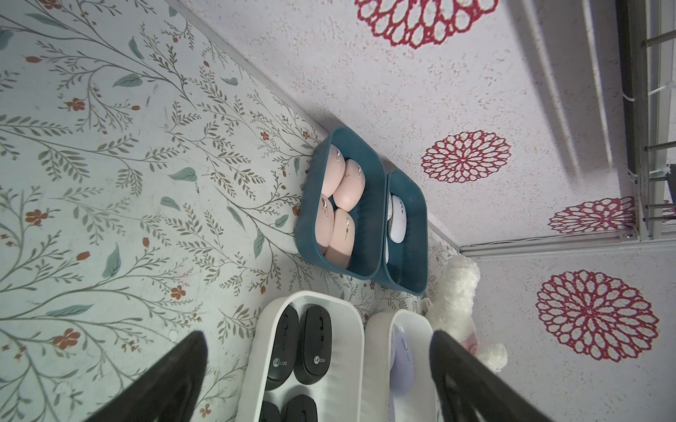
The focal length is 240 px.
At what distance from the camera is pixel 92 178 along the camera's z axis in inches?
9.52

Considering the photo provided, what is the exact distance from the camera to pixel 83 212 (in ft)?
0.76

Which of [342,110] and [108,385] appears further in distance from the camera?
[342,110]

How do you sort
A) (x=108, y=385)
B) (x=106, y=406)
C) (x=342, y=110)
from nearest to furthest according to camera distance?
(x=106, y=406), (x=108, y=385), (x=342, y=110)

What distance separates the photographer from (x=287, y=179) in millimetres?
404

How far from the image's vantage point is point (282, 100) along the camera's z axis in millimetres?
445

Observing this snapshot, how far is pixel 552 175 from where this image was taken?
20.59 inches

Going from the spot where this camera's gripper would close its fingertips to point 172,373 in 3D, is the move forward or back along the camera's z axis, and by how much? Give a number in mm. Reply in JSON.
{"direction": "back", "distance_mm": 23}

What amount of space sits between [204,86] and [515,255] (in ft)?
3.26

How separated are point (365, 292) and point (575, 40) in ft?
1.55

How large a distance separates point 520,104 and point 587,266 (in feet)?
1.90

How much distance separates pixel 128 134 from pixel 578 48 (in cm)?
58.8

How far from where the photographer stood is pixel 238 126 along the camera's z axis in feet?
1.19

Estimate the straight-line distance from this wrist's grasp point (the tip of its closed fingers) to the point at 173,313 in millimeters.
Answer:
241

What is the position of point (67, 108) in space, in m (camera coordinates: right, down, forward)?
(-0.259, -0.096, 0.239)

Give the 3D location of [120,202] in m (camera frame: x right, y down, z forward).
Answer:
(-0.215, -0.007, 0.252)

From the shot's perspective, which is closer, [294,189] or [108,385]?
[108,385]

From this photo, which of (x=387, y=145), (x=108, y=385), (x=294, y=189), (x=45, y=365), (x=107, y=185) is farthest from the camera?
(x=387, y=145)

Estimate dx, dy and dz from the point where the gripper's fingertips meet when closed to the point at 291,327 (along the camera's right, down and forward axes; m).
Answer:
(-0.041, 0.100, 0.225)

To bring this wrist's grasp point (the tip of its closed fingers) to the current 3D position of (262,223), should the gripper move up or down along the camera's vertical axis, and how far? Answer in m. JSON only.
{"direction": "up", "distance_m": 0.030}

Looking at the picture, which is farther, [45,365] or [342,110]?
[342,110]

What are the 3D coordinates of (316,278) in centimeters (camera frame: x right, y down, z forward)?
(-1.0, 11.1, 40.1)

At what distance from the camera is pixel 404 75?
39.9 cm

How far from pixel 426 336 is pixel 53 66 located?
2.252 feet

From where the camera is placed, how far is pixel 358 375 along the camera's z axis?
348mm

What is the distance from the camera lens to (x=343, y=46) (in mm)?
378

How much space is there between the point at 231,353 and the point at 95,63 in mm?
350
